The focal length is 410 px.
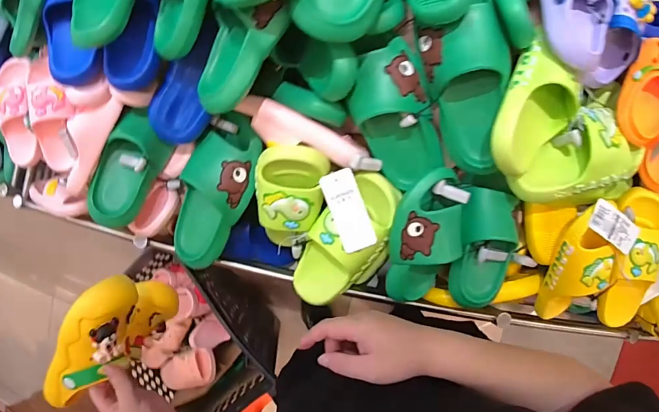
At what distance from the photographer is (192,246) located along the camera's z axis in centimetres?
55.2

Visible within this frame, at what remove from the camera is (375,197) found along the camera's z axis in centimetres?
50.9

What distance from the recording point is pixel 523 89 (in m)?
0.39

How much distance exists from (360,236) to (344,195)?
0.05m

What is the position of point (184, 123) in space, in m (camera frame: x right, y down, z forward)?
(-0.185, -0.106, 0.489)

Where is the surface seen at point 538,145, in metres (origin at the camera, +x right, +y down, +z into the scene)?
(0.251, -0.068, 0.433)

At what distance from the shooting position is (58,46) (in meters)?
0.42

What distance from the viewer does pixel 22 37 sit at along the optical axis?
16.17 inches

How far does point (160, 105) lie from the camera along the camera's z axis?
0.48 metres

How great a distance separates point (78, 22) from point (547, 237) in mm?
645

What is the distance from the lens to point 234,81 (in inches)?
16.00

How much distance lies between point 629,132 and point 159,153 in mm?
621

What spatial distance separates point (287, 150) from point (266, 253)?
22.3 centimetres

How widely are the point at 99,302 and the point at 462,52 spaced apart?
47.4cm

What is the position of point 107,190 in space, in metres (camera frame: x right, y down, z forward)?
(-0.315, -0.020, 0.515)

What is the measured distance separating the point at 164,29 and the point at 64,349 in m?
0.39

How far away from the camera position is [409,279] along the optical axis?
20.34 inches

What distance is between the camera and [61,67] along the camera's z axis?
423 mm
